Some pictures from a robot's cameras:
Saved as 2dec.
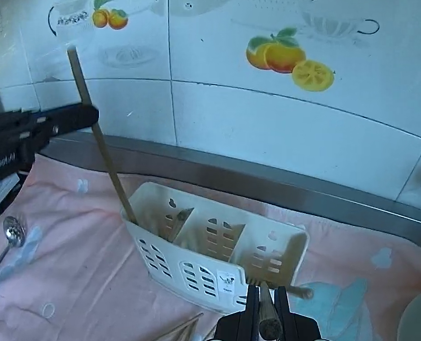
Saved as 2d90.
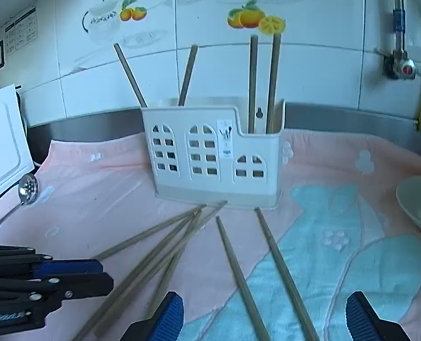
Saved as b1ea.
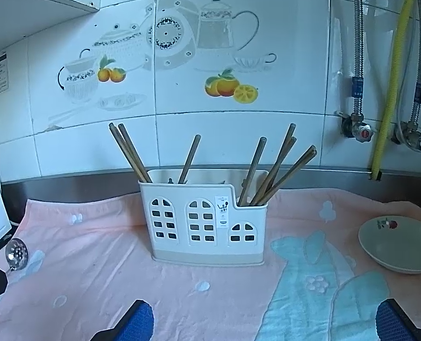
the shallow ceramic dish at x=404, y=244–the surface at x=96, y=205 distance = 0.637 meters
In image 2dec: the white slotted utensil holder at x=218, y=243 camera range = 0.309 meters
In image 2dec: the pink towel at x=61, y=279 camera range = 0.373 meters
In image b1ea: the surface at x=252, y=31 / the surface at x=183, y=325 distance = 0.496 meters
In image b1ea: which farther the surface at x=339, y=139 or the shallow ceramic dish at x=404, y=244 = the surface at x=339, y=139
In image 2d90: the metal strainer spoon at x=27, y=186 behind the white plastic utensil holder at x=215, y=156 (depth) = 0.131 meters
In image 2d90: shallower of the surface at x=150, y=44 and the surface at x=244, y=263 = the surface at x=244, y=263
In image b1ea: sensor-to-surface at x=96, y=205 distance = 0.573 meters
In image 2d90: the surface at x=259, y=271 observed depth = 0.262 meters
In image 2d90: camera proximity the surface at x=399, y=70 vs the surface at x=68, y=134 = the surface at x=399, y=70
